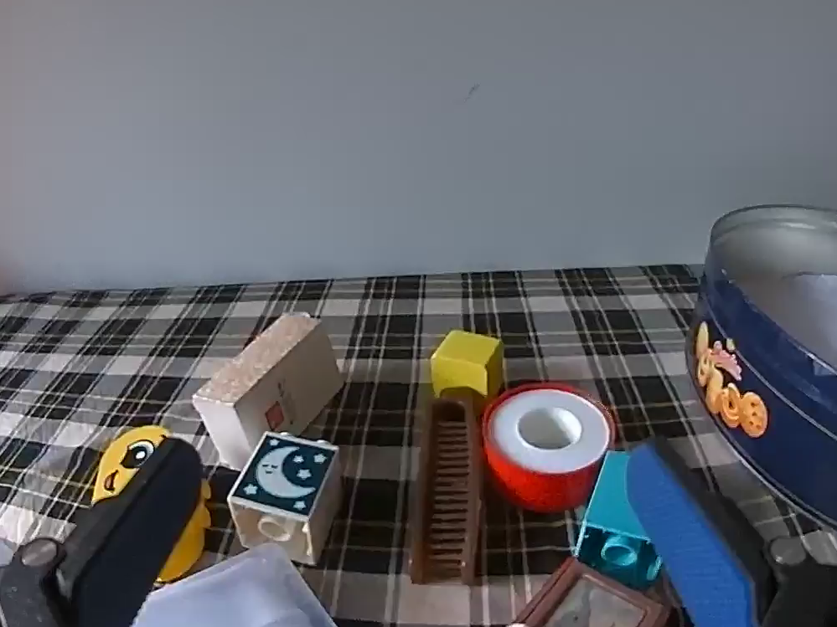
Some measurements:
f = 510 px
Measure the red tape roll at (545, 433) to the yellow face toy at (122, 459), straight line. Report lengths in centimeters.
17.7 cm
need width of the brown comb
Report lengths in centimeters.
2.5 cm
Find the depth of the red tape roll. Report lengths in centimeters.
20.6 cm
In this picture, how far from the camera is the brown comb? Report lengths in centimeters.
18.6 cm
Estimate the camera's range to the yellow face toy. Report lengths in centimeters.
17.9 cm
